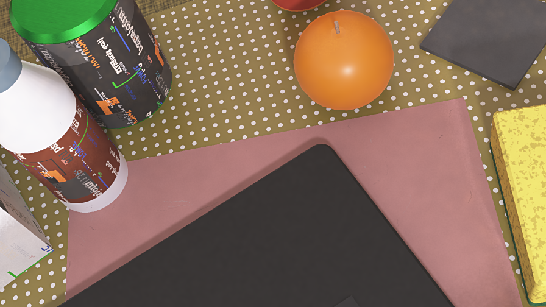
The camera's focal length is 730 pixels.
Please identify which of the spot at x=156, y=23 and the spot at x=414, y=276 is nearest the camera. Answer: The spot at x=414, y=276
Say which is nearer to the lens: the spot at x=348, y=5 or the spot at x=359, y=248. Answer: The spot at x=359, y=248
I'd like the distance from the camera to the can at x=98, y=55. Use millimetres. A rough figure will do. Answer: 457 mm
The spot at x=88, y=61 is how far from the camera in millimetres? A rough figure will do. Answer: 459 mm
